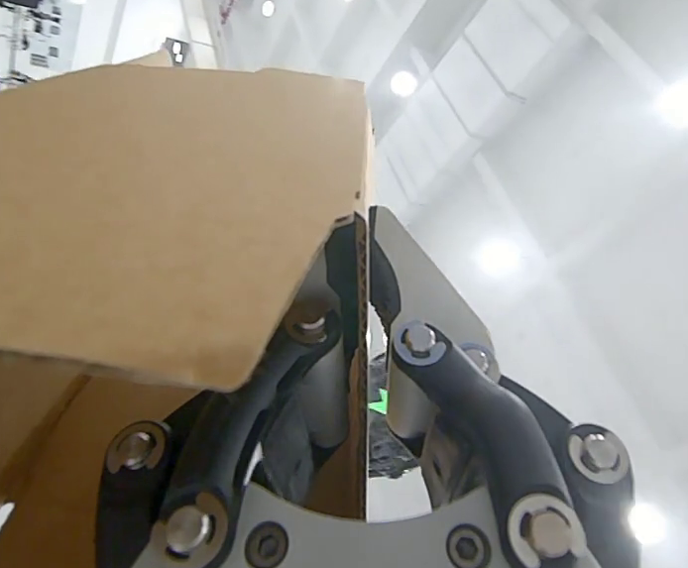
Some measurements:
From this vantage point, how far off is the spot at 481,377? about 0.084 metres
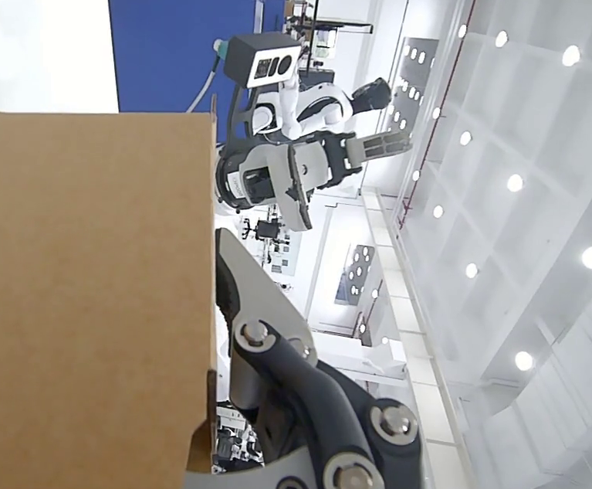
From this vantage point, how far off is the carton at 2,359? about 0.052 metres
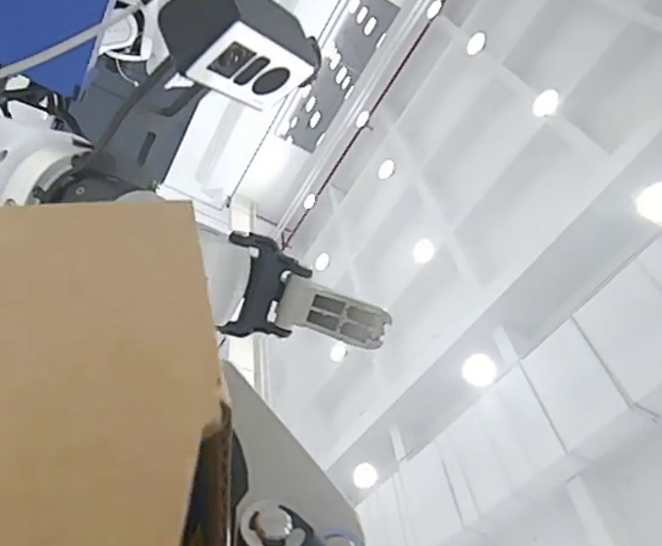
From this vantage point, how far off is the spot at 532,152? about 6.595 metres
